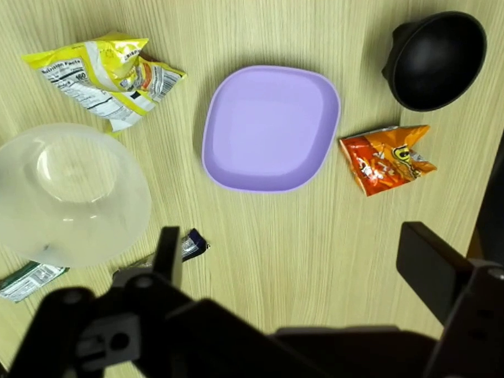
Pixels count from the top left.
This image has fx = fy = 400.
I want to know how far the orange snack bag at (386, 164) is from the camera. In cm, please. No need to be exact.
60 cm.

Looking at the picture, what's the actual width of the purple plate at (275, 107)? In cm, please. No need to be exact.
18 cm.

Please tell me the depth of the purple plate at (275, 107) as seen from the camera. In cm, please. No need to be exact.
56 cm.

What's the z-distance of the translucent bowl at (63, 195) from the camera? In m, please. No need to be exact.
0.58 m.

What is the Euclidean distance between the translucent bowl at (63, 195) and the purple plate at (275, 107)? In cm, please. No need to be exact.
33 cm.

